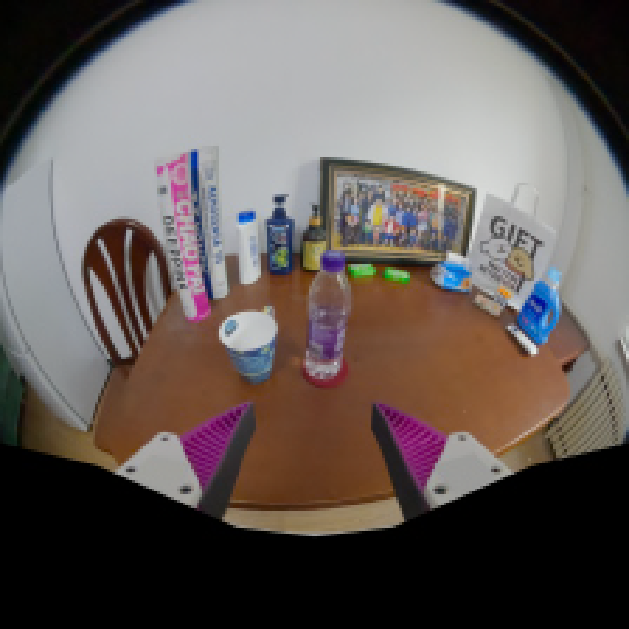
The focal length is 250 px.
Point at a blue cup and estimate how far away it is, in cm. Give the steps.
Location: (251, 338)
Edges: (248, 313), (248, 380)
Size in the image = 380 - 313 = 67 px
Physical size ≈ 11.5 cm
Depth = focal length × physical size / size in the image = 250 × 11.5 / 67 = 42.9 cm
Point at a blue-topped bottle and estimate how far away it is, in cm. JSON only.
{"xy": [279, 228], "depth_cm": 63.1}
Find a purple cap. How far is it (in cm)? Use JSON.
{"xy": [329, 259], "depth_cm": 29.9}
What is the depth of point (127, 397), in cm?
34.7
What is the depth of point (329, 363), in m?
0.404
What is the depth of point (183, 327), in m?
0.522
